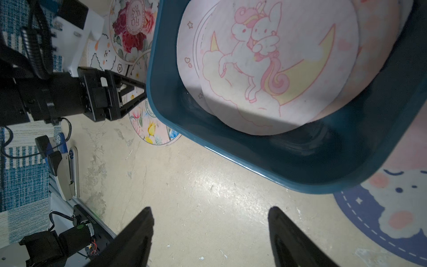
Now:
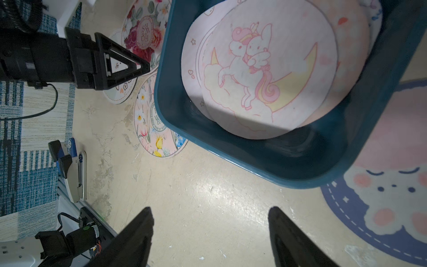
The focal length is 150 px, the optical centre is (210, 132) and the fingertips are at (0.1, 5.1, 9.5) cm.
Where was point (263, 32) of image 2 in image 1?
[272, 12]
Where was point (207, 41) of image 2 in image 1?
[206, 24]
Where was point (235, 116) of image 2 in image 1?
[238, 110]
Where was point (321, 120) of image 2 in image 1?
[336, 114]
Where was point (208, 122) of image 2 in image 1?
[207, 117]
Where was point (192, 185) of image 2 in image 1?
[190, 183]
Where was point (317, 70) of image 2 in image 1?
[333, 57]
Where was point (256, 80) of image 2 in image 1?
[263, 68]
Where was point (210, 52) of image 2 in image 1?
[209, 37]
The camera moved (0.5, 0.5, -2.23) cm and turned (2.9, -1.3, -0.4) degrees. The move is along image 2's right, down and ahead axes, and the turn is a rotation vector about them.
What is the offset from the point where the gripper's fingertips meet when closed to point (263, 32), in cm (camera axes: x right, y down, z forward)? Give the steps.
Same point in image 1: (272, 12)
Lens distortion: small
Corrected for the turn = (272, 12) rotated by (-2.9, 1.3, 0.4) degrees = (274, 23)
Disparity in x = 274 − 263 = 11 px
Pixels from centre = 274 − 210 = 64 px
Depth = (focal length × move right − pixels from centre × move ahead) / disparity = (150 × 0.5 − 64 × (-2.23)) / 11 = (75 − (-142.72)) / 11 = 217.72 / 11 = 19.8 cm
Right of the camera ≈ 7.0 cm
Down from the camera ≈ -12.3 cm
Offset = (right, down, depth) − fingertips = (7.0, -12.3, 19.8) − (0.1, 5.1, 9.5) = (6.9, -17.4, 10.3) cm
Would closing now pinch that exact spot? no
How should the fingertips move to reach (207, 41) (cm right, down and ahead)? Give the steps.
Same point in image 1: (206, 24)
Lens distortion: small
Corrected for the turn = (206, 24) rotated by (-2.9, 1.3, 0.4) degrees = (210, 35)
Disparity in y = 35 − 41 = -6 px, too small to triangulate
Depth ≈ 24.4 cm
Right of the camera ≈ -0.5 cm
Down from the camera ≈ -13.8 cm
Offset = (right, down, depth) − fingertips = (-0.5, -13.8, 24.4) − (0.1, 5.1, 9.5) = (-0.6, -18.9, 14.9) cm
Would closing now pinch that exact spot? no
